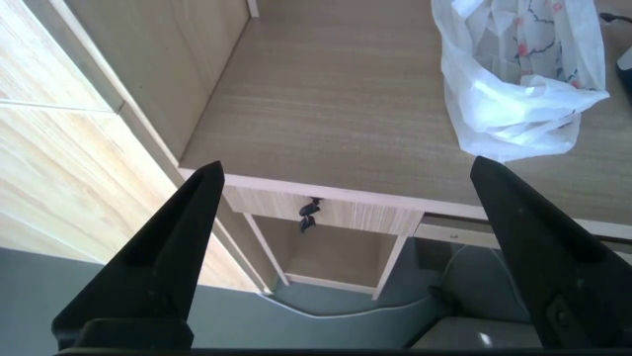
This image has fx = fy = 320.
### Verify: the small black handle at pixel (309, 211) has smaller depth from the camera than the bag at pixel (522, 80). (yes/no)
No

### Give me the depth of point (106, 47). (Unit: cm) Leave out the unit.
26.3

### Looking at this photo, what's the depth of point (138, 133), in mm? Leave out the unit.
327

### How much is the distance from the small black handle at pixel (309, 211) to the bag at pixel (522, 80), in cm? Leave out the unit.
27.4

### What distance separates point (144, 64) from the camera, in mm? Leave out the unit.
313

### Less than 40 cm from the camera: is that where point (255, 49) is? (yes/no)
No

